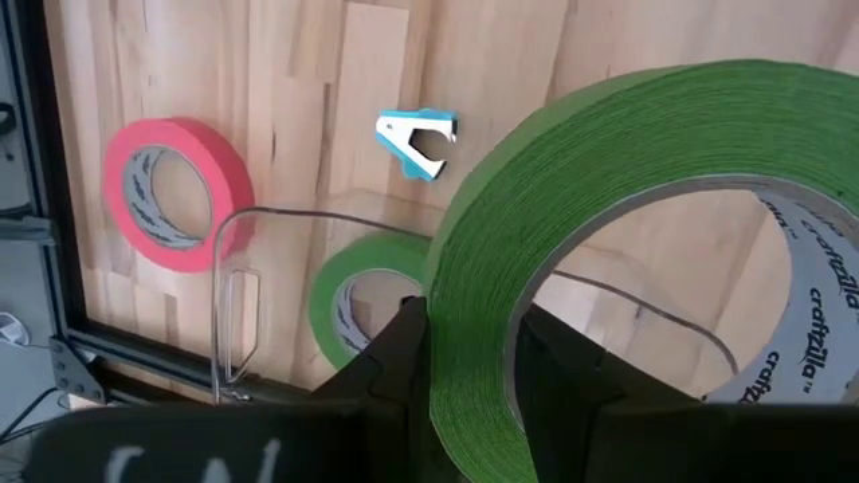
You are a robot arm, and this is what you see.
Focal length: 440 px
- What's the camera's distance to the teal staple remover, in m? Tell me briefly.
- That's 0.277 m.
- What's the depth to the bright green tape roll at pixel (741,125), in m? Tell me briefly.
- It's about 0.079 m away.
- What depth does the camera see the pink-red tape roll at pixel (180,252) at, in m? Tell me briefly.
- 0.340 m from the camera.
